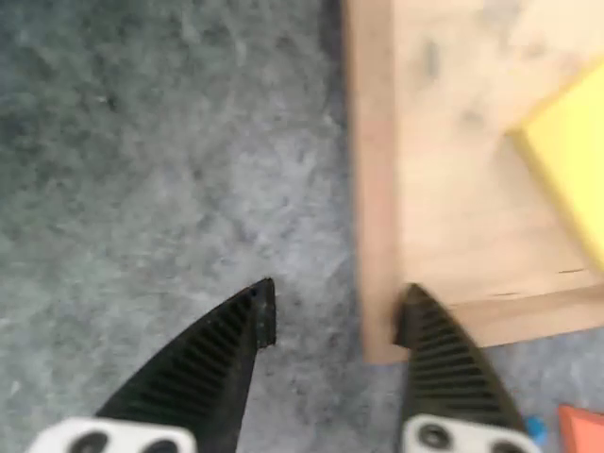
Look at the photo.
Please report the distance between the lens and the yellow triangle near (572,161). 12 centimeters
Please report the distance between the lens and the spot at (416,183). 12 centimeters
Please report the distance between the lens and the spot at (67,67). 10 centimeters
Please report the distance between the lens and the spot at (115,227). 11 centimeters
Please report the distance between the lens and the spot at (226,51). 10 centimeters
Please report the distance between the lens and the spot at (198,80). 10 centimeters
